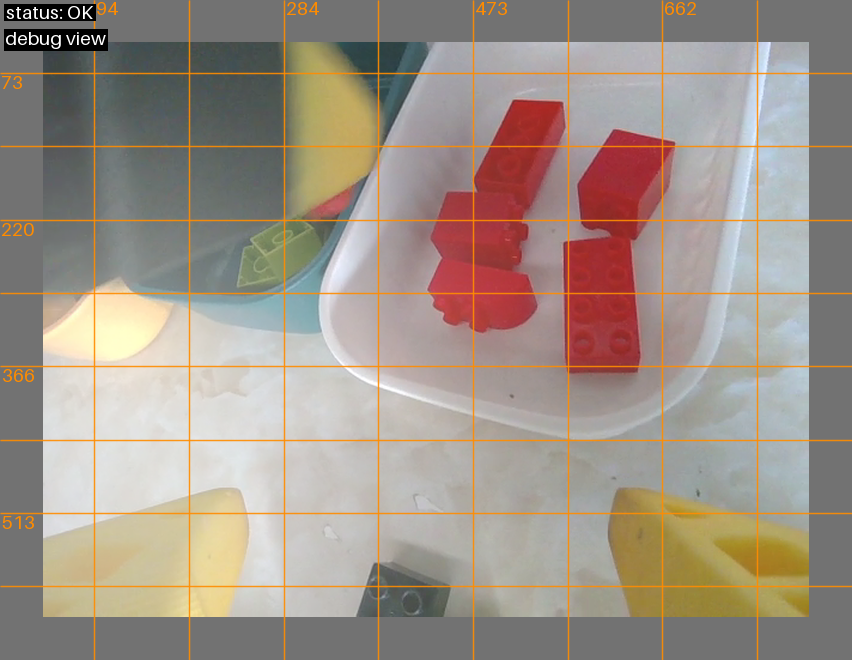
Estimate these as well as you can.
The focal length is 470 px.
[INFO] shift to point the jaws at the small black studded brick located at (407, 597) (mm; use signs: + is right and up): (-8, -109)
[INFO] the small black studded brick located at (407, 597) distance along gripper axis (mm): 58
